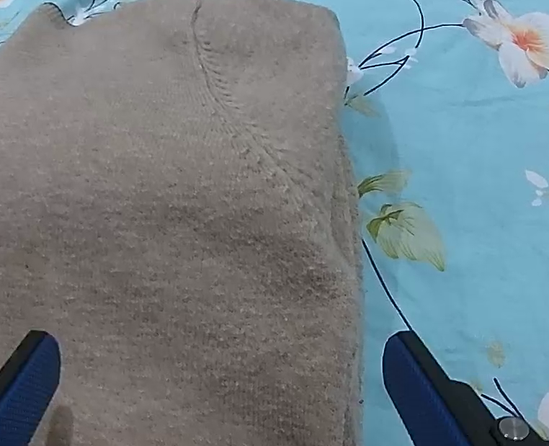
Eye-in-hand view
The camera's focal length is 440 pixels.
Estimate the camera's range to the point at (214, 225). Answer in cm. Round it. 14cm
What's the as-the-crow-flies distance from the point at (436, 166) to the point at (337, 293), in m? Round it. 0.12m
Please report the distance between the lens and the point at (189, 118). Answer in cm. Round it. 17cm
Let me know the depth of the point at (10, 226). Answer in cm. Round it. 15cm
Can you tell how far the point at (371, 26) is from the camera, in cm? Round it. 29cm
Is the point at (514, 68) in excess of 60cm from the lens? no
